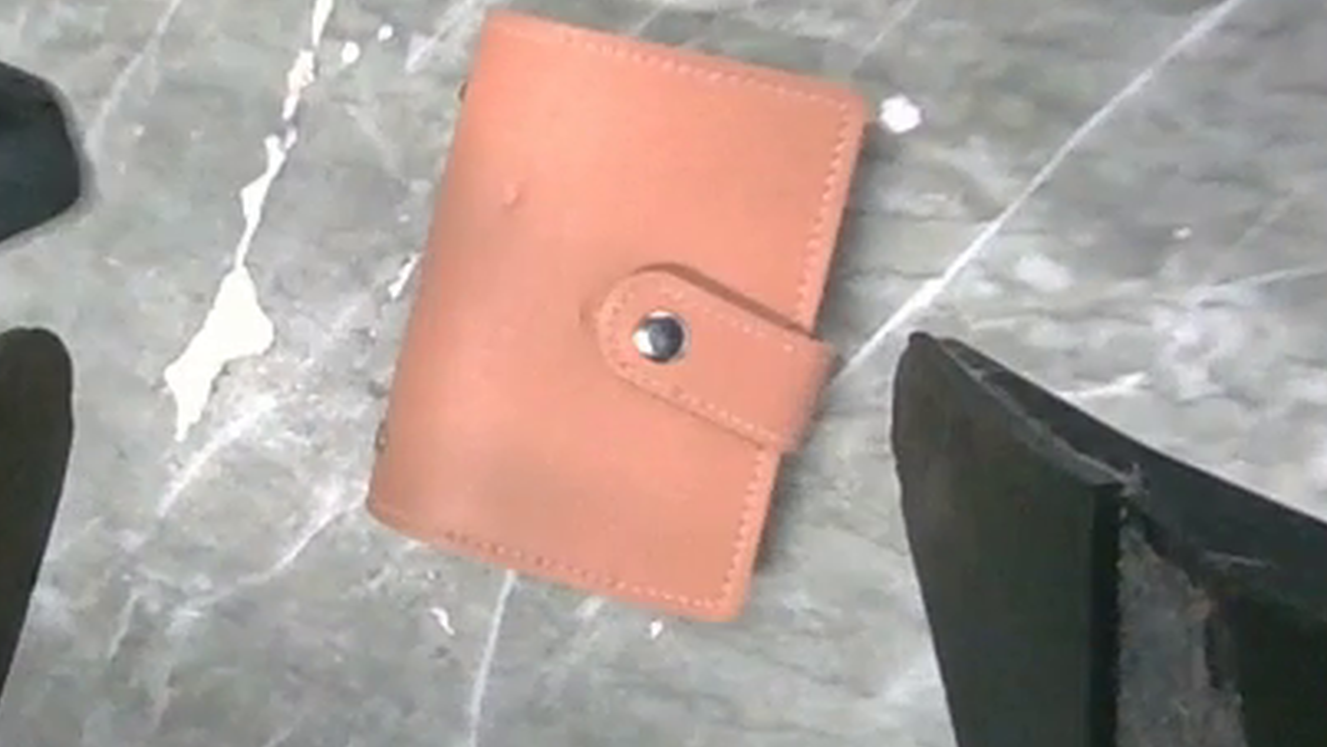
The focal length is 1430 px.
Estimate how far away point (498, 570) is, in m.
0.301
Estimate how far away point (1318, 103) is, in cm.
25.6
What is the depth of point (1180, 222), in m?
0.263
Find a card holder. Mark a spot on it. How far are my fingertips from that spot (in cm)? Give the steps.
Where the fingertips would meet: pixel (478, 373), depth ≈ 14.9 cm
Card holder: pixel (607, 380), depth ≈ 27.0 cm
Ahead = object depth − fingertip depth = 27.0 − 14.9 = 12.1 cm
Right of the fingertips ≈ 2.0 cm
Down from the fingertips ≈ 1.7 cm
Straight-line distance = √(ahead² + right² + down²) = √(12.1² + 2.0² + 1.7²) = 12.4 cm
